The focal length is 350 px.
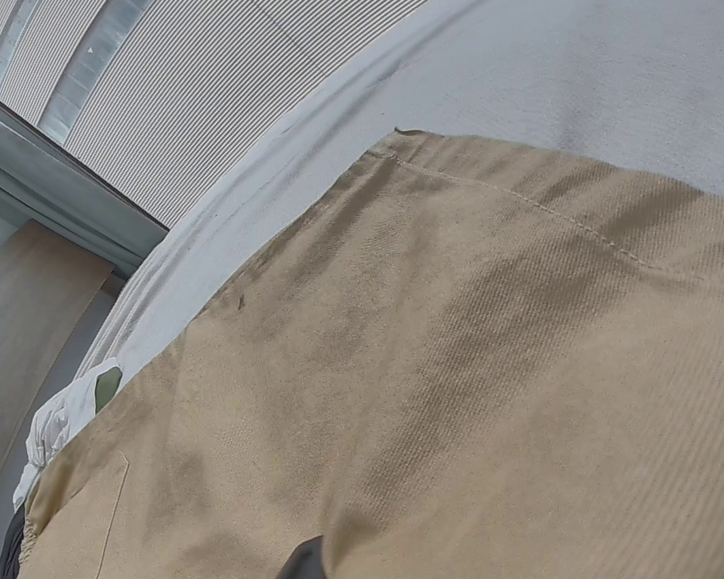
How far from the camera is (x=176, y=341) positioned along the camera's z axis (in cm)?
24.1

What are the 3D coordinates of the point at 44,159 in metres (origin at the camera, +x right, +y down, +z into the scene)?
(-1.010, -0.480, 0.878)

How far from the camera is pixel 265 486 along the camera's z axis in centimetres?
11.3

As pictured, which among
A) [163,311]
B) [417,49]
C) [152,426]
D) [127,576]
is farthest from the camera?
[163,311]

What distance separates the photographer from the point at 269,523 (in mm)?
100

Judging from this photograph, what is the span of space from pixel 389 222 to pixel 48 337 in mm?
1174

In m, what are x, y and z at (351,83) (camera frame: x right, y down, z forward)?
(-0.010, -0.288, 0.468)

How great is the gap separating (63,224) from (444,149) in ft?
4.509

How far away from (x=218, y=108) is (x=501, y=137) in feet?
3.679

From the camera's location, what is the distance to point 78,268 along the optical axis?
1.042 meters

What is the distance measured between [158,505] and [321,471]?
116 mm

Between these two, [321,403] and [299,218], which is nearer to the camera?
[321,403]

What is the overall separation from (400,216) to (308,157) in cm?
20.3

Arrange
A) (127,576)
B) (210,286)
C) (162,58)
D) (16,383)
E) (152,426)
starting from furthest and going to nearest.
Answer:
(162,58)
(16,383)
(210,286)
(152,426)
(127,576)

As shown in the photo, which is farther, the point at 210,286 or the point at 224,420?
the point at 210,286

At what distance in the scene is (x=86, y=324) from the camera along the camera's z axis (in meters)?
1.010

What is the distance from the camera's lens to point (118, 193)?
3.650 feet

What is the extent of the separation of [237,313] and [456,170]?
152 mm

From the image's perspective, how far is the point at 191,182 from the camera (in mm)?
1138

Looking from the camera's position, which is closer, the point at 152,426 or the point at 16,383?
the point at 152,426

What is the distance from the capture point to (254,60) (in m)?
0.953

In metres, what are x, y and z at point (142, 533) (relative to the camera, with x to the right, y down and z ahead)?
(-0.119, 0.128, 0.138)

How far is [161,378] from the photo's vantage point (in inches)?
9.03
